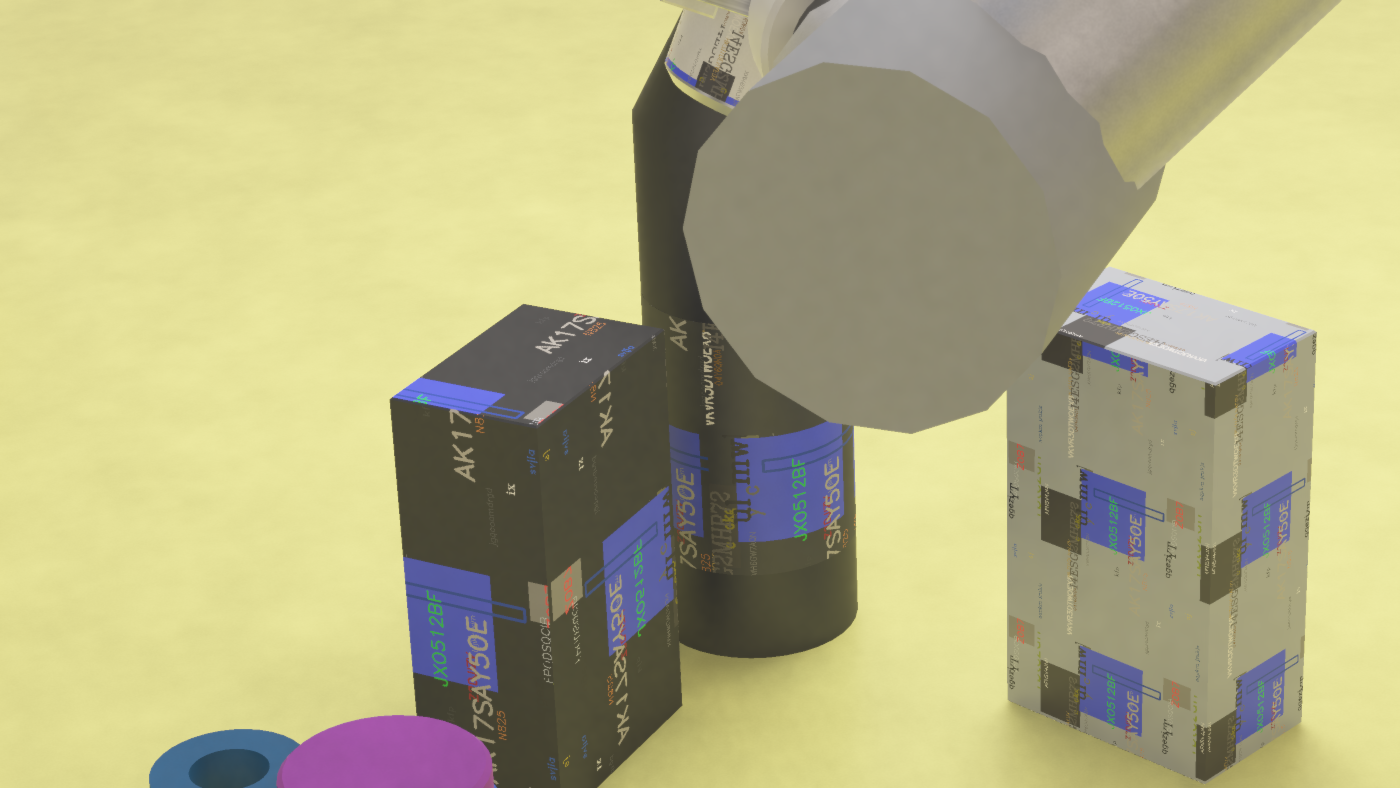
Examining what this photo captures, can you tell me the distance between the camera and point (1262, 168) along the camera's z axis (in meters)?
1.951

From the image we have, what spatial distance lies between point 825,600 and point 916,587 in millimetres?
66

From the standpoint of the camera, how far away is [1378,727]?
1.384 metres

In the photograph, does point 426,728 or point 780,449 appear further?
point 780,449

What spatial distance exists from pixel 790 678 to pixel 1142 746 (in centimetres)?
15.8

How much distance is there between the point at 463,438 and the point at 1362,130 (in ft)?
2.861

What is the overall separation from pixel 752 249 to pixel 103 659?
649 millimetres

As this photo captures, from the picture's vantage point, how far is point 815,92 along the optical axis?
0.883 meters

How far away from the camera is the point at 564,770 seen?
1.336 meters

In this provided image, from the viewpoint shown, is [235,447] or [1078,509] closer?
[1078,509]

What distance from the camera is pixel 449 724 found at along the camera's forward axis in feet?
3.930

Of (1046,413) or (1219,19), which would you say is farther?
(1046,413)

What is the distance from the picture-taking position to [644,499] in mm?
1358

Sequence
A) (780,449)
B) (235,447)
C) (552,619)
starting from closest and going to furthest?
(552,619) → (780,449) → (235,447)

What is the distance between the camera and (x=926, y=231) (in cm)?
88.7

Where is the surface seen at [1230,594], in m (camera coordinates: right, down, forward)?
(0.205, 0.078, 1.323)

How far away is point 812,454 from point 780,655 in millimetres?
93

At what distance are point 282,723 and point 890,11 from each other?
1.984 feet

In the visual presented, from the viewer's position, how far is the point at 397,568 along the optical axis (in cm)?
154.4

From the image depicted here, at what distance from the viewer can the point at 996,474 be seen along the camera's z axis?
160.7cm

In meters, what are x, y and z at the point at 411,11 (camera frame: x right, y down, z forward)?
(-0.192, -0.254, 2.270)

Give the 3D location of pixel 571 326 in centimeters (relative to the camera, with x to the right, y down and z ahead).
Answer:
(-5.1, -2.7, 135.4)

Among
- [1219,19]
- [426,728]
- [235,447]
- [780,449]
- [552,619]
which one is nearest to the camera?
[1219,19]
